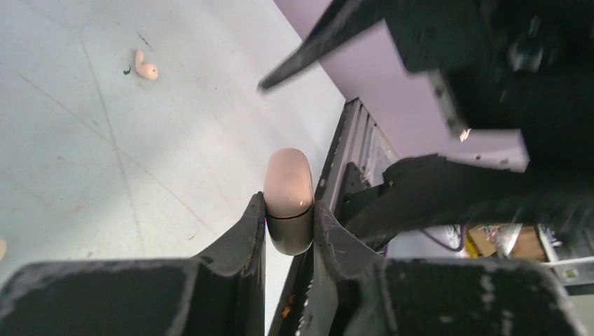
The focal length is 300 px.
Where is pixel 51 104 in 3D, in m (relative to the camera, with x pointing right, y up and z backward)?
(-0.177, 0.046, -0.213)

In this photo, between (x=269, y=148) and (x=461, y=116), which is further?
(x=269, y=148)

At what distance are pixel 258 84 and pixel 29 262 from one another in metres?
0.31

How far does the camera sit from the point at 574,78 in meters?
0.11

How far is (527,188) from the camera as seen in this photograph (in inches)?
4.87

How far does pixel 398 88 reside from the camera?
643 millimetres

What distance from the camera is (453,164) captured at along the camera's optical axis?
0.545 feet

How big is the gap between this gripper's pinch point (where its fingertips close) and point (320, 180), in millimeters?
306

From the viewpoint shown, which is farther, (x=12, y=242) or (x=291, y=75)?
(x=12, y=242)

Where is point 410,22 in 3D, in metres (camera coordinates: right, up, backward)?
(0.053, 0.070, -0.144)

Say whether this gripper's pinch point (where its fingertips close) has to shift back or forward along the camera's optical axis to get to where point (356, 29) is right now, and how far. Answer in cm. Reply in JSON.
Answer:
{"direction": "back", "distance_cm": 3.4}

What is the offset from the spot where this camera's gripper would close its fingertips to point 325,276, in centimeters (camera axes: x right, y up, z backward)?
(1.0, -1.3, 6.3)

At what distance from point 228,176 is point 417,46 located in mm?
223

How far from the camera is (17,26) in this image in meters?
0.22

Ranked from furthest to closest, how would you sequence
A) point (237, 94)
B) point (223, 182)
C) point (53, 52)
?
point (237, 94), point (223, 182), point (53, 52)

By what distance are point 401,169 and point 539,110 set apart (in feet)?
0.86

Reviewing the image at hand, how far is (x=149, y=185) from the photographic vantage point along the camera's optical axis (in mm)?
246

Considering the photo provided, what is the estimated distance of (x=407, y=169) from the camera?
1.222 feet

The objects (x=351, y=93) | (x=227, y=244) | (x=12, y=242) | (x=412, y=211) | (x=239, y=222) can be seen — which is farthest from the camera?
(x=351, y=93)

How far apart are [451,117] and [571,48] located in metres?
0.06

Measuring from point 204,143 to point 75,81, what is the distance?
116mm

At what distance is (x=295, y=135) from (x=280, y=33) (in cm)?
20.3

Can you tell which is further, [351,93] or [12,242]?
[351,93]

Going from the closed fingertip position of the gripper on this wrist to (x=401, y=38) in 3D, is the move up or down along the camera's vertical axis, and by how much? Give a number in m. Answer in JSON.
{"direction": "up", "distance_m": 0.084}

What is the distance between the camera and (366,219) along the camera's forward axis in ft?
0.53

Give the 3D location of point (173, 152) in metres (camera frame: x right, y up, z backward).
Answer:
(-0.115, 0.014, -0.274)

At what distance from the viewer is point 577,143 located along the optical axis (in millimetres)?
116
